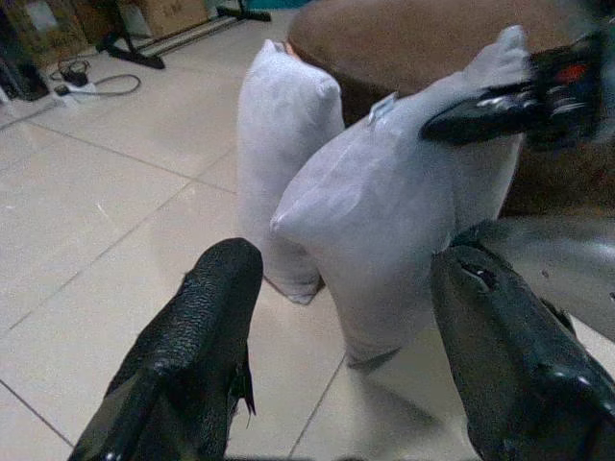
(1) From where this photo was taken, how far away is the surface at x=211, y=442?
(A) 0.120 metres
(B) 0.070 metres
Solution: (B)
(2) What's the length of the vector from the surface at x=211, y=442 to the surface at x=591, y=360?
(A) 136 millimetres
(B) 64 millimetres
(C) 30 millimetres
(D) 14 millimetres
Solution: (B)
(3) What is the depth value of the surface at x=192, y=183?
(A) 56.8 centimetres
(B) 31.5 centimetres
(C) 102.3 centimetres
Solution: (C)
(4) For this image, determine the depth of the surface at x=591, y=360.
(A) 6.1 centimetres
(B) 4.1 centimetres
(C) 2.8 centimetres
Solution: (A)
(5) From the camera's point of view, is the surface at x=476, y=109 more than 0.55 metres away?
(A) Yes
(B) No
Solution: (B)
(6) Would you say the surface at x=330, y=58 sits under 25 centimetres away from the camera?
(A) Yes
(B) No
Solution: (B)
